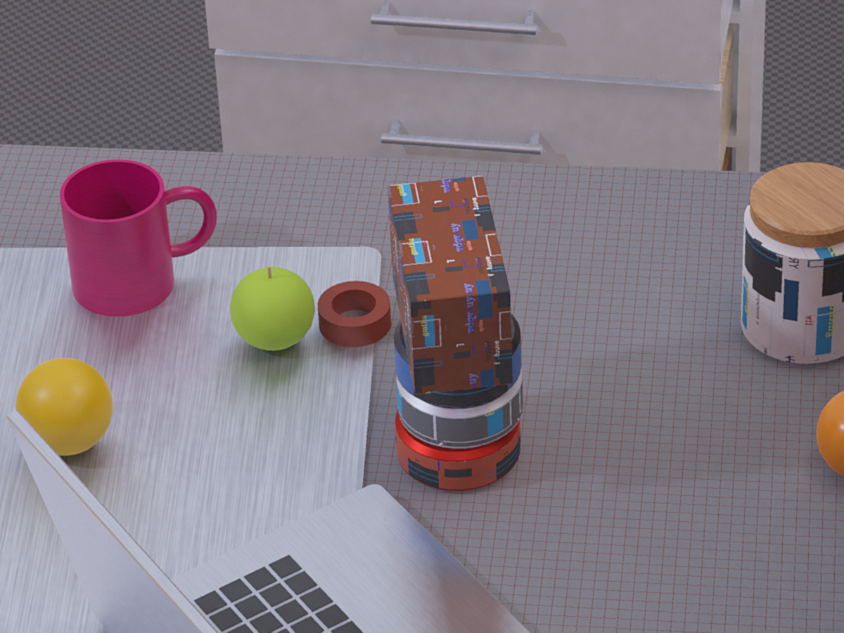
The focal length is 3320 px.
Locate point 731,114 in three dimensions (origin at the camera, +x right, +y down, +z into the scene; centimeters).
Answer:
(33.4, -21.8, 358.4)

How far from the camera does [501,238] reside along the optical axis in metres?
2.460

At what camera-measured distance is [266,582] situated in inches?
85.08

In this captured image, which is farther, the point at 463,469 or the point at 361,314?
the point at 361,314

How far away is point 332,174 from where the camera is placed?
2530mm

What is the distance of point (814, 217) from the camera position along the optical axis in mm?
2271

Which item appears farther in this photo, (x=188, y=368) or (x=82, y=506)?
(x=188, y=368)

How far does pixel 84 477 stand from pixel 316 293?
247 mm

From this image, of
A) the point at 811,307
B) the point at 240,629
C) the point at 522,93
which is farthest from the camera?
the point at 522,93

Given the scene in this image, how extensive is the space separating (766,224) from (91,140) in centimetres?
201.6

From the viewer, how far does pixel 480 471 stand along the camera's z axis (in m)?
2.234

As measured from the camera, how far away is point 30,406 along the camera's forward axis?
7.373 ft

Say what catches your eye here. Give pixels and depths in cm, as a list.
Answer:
- box [450,285]: 212.5 cm
- mug [124,235]: 235.6 cm

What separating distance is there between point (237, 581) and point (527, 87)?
4.411 feet

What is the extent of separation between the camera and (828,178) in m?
2.304

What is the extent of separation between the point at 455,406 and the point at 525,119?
1.281m

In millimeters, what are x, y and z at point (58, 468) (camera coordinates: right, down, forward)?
(-216, 90, 1971)

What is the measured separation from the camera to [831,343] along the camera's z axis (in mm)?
2319
